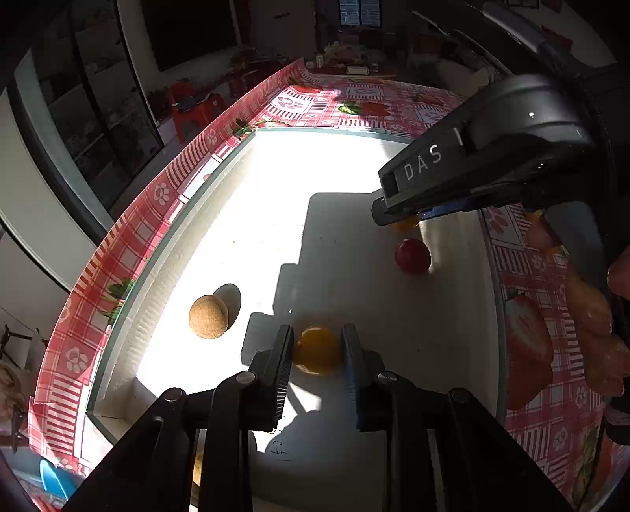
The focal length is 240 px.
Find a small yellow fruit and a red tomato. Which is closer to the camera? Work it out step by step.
Small yellow fruit: pixel (318, 349), depth ~ 10.8 cm
Red tomato: pixel (412, 255), depth ~ 13.8 cm
Depths: 10.8 < 13.8
Answer: small yellow fruit
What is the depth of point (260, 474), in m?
0.089
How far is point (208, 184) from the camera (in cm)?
17.4
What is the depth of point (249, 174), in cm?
21.9
